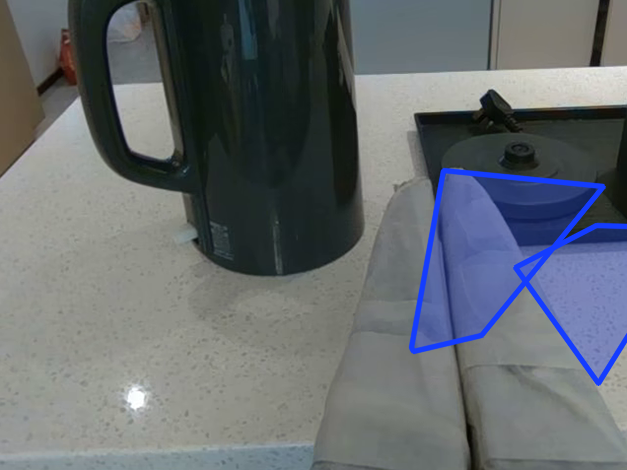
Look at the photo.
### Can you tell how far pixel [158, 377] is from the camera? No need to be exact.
~42 cm.

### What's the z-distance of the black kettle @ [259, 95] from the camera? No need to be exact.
~42 cm.

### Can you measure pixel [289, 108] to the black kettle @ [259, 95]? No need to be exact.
~2 cm.

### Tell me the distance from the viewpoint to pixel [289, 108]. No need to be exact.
~43 cm.

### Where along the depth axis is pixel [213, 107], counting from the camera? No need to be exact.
~43 cm.

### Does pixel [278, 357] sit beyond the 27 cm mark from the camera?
Yes.

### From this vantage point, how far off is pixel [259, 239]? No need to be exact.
~48 cm.

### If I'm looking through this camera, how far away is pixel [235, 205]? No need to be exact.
~47 cm.

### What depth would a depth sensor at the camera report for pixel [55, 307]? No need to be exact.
~48 cm.

